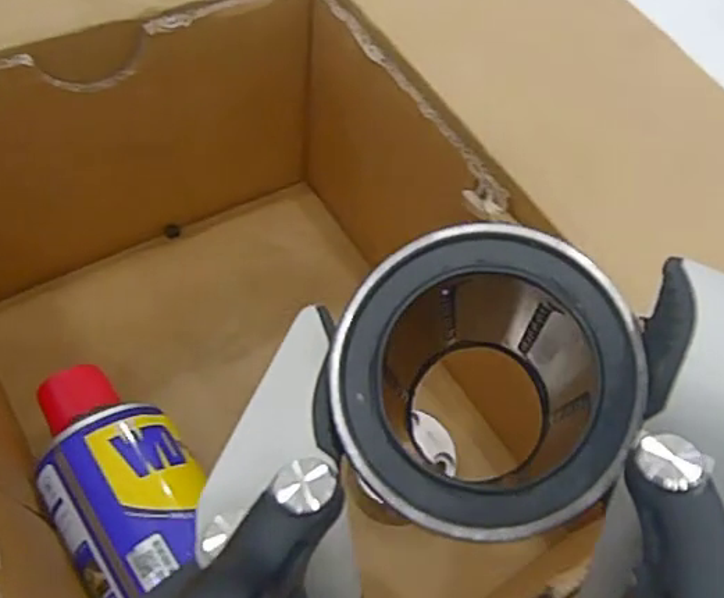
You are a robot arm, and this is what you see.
[request] Camera-to-sleeve at (484, 401) range? Use a full sentence.
[reply] In camera coordinates, the sleeve at (484, 401) has a depth of 386 mm.
[request] How far from the camera would you say the can at (116, 477) is? Use a full sentence.
[reply] Seen from the camera, the can at (116, 477) lies at a depth of 297 mm.
[request] How far off is the corrugated wall at (67, 195) from whoever took this picture? Tell me briefly.
[reply] The corrugated wall at (67, 195) sits 373 mm from the camera.
[request] If I'm looking through this camera, how far away is point (134, 306)? Use a full sentence.
[reply] Seen from the camera, point (134, 306) lies at a depth of 411 mm.
[request] does point (223, 124) sit closer to the lens than point (500, 109) does
[reply] No.
